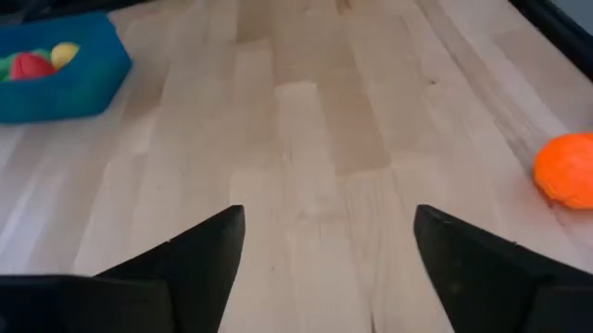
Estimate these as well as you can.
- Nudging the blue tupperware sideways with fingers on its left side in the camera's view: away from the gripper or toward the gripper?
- toward the gripper
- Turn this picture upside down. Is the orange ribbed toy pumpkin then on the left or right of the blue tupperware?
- left
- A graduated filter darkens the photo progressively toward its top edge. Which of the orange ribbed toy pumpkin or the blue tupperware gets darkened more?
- the blue tupperware
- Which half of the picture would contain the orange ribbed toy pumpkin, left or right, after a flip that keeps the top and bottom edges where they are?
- left
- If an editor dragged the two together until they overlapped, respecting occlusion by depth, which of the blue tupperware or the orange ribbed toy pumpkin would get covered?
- the blue tupperware
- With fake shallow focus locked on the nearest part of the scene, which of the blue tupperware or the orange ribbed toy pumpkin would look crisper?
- the orange ribbed toy pumpkin
